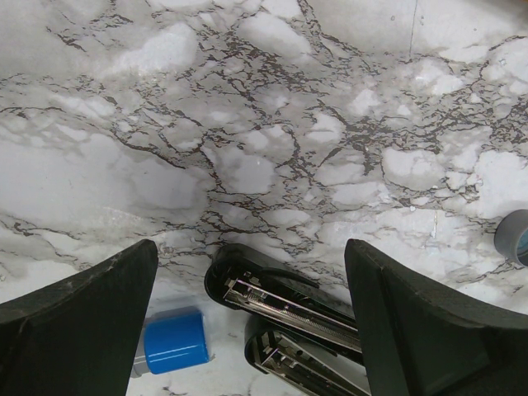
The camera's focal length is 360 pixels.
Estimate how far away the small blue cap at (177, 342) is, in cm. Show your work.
Physical size ≈ 3.2 cm
Endpoints: (145, 350), (205, 336)
Apparent size = sqrt((205 - 145)^2 + (350 - 336)^2) = 62 px
Distance = focal length * physical size / apparent size = 360 * 3.2 / 62 = 18.6 cm
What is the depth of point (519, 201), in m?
0.218
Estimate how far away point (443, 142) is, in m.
0.199
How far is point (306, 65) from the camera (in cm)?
17.5
